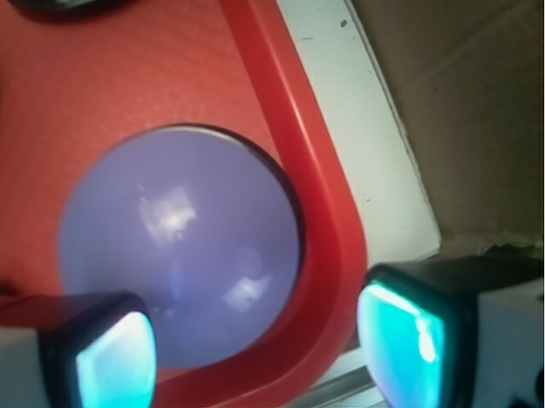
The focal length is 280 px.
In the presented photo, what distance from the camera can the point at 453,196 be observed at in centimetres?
11.5

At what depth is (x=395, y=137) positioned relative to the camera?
0.417 ft

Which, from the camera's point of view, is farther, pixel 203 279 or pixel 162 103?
pixel 162 103

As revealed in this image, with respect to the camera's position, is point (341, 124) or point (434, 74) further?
point (341, 124)

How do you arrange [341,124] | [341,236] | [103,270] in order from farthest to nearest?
1. [341,124]
2. [341,236]
3. [103,270]

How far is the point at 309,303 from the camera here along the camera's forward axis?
0.111 meters

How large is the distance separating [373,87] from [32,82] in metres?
0.148

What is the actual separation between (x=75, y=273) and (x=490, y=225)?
5.65 inches

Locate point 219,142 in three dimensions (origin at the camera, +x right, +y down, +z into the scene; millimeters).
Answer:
(-11, -19, 81)

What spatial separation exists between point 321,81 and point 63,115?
110mm

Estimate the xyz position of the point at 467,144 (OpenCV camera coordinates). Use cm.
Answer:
(7.7, -2.3, 9.9)

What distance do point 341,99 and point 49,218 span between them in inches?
5.22

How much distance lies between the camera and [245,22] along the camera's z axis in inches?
4.13

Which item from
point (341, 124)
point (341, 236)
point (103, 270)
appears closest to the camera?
point (103, 270)

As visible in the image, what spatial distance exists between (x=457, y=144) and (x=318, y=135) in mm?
55

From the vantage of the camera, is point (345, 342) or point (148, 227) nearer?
point (148, 227)

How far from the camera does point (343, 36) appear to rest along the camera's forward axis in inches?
4.89

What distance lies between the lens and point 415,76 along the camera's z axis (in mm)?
109

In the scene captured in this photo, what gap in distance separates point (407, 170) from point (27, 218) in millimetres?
165

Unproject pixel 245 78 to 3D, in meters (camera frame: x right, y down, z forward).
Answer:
(-0.005, -0.054, 0.116)

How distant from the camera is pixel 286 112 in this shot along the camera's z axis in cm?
10.2

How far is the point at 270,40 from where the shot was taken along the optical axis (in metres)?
0.098

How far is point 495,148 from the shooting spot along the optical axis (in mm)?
89
